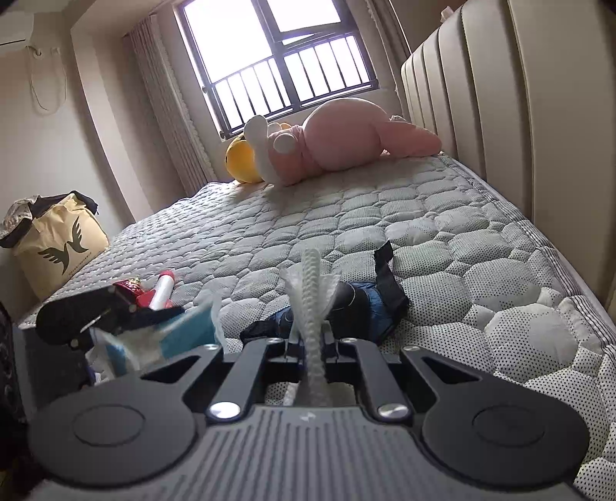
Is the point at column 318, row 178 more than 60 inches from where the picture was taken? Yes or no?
no

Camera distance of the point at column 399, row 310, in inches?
approximately 9 inches

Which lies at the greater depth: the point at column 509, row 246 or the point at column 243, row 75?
the point at column 243, row 75

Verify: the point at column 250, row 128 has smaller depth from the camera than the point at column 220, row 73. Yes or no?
yes

